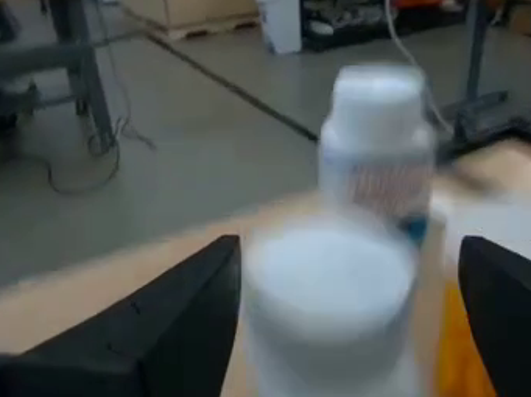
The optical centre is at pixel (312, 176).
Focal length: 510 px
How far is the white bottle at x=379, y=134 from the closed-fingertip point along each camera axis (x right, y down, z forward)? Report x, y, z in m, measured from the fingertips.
0.018, -0.036, 0.104
